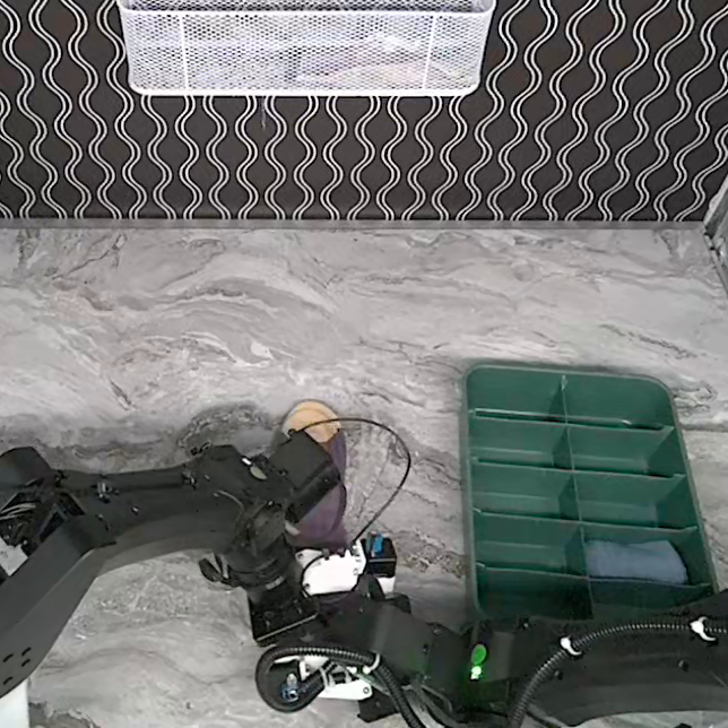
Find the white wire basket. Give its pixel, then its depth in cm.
(184, 19), 87.2 cm
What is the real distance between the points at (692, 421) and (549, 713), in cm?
56.9
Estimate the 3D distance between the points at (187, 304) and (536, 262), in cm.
49.3
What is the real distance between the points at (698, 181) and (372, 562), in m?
0.786
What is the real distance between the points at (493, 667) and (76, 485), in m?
0.338
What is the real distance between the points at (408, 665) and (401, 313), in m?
0.564
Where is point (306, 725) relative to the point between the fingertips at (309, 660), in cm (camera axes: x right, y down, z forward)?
-0.3, 4.9, -3.2
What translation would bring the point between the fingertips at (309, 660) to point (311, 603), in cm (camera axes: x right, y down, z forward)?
-0.1, -8.1, -6.8
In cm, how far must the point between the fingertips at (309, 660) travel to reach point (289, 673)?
12.3
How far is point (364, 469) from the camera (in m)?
0.986
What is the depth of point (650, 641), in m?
0.527
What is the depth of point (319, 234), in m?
1.229
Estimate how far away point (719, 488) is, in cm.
97.5
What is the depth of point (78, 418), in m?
1.028
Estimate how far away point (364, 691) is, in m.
0.652
